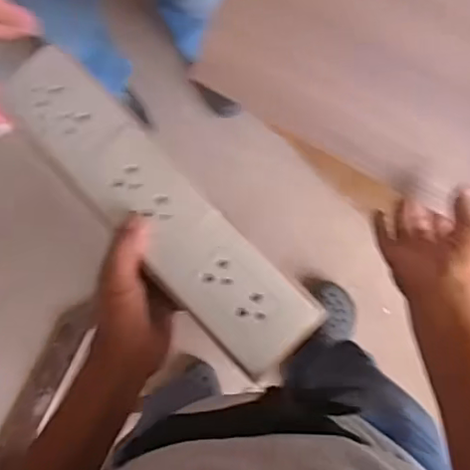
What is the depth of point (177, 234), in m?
0.48
